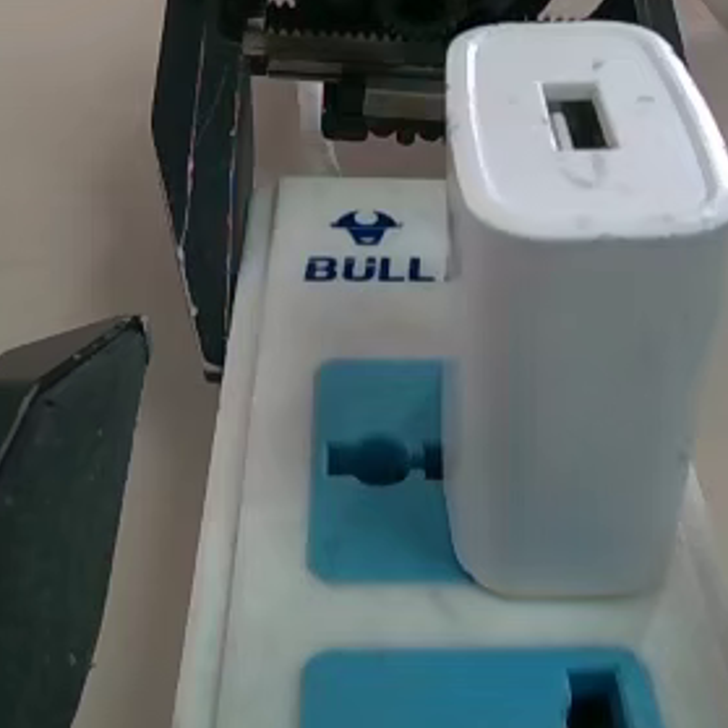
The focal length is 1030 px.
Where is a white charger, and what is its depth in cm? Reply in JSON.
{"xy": [596, 194], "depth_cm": 8.7}
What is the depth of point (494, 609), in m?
0.108
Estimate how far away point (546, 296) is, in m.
0.086
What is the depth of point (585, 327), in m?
0.088
